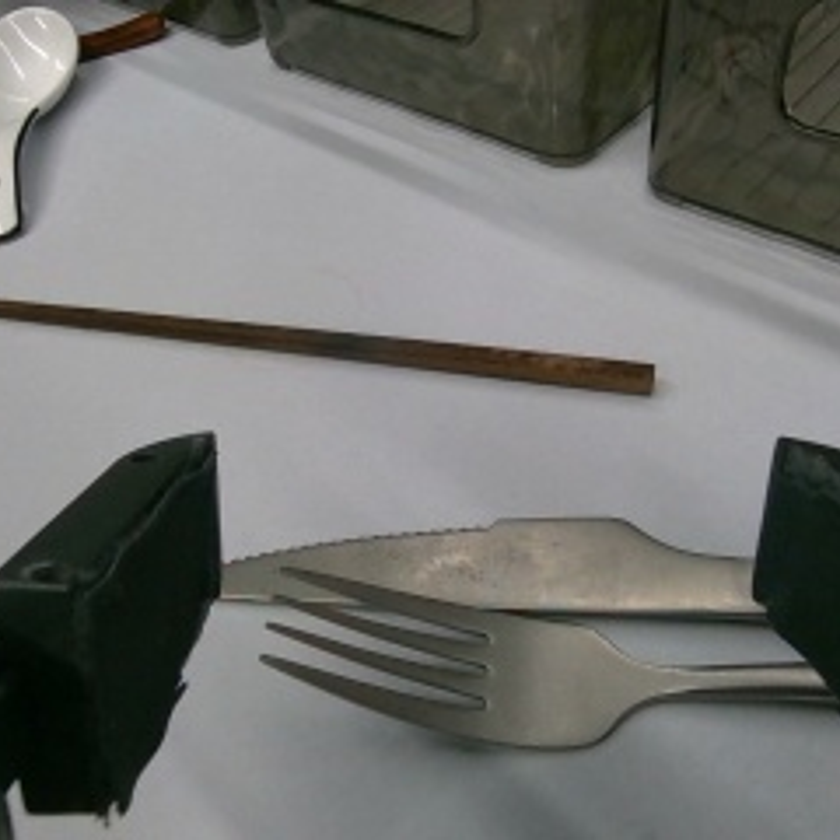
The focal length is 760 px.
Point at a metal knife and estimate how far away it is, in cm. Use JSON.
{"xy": [575, 568], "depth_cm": 14.6}
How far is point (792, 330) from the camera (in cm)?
17.6
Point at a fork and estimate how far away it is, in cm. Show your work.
Position in the image: (544, 684)
Edges: (533, 747), (557, 623)
Size in the image = sqrt((557 - 533)^2 + (747 - 623)^2) = 126 px
Actual size ≈ 2.2 cm
Distance from the camera = focal length * actual size / size in the image = 760 * 2.2 / 126 = 13.3 cm
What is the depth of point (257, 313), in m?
0.209
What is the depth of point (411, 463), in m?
0.168
